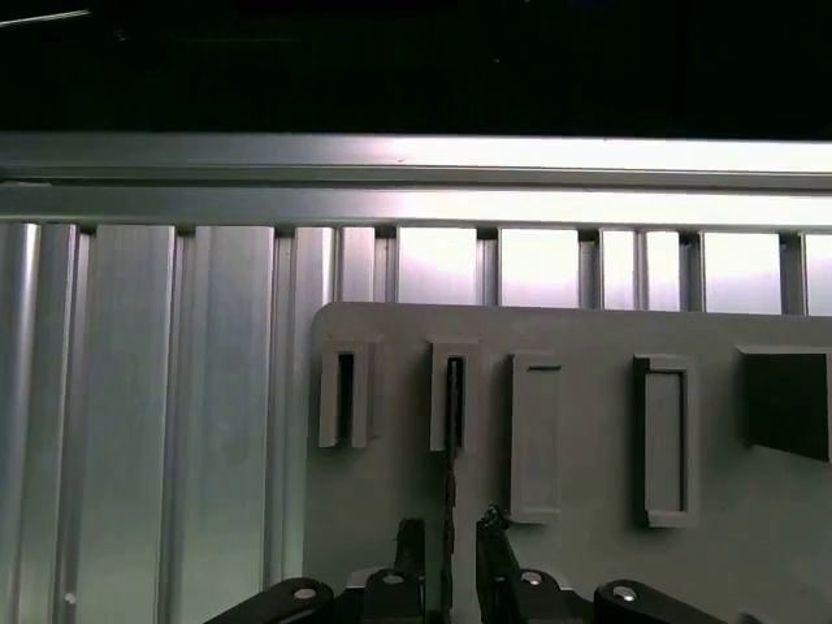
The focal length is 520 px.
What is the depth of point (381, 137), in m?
0.200
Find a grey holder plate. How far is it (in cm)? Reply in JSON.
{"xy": [614, 425], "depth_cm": 18.9}
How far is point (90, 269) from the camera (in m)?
0.200
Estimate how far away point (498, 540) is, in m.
0.138
